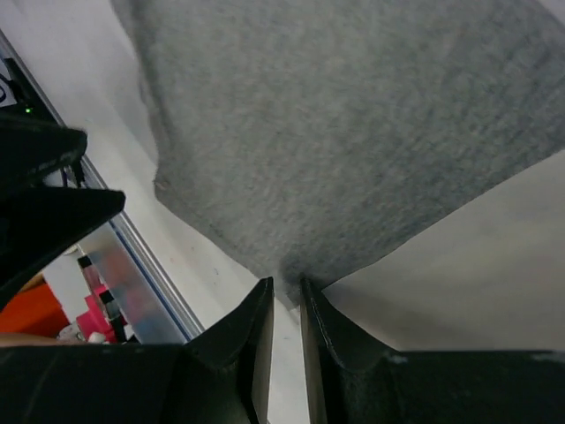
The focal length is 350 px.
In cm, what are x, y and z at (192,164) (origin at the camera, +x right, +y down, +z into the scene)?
(-5.6, -3.1, 20.1)

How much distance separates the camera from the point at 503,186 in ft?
0.27

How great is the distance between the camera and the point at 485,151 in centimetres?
8.3

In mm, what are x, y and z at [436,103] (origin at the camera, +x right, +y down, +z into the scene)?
(37, -29, 87)

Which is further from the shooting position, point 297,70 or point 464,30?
point 297,70

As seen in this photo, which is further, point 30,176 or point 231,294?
point 231,294

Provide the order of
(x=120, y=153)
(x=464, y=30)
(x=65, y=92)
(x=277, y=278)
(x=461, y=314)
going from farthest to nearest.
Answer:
(x=65, y=92) > (x=120, y=153) > (x=277, y=278) > (x=461, y=314) > (x=464, y=30)

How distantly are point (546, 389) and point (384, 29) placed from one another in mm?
84

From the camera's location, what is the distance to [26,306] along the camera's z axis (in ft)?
6.08

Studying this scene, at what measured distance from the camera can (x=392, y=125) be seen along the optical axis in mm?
99

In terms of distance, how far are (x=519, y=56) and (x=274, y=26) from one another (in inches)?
2.93

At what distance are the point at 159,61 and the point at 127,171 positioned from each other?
16.1 centimetres

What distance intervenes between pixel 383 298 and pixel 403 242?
2.9cm

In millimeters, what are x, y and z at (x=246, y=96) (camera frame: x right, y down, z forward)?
(-17, -49, 141)

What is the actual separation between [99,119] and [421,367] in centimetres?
34.5

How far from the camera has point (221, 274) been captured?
0.818 feet

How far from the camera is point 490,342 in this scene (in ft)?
0.35

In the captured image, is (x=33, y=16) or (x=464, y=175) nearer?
(x=464, y=175)

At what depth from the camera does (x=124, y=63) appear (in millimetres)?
212

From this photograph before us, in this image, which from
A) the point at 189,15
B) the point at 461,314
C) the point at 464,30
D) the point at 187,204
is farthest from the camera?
the point at 187,204

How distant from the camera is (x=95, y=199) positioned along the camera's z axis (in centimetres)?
21.4

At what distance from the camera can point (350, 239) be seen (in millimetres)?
132

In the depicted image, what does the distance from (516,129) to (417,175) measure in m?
0.03
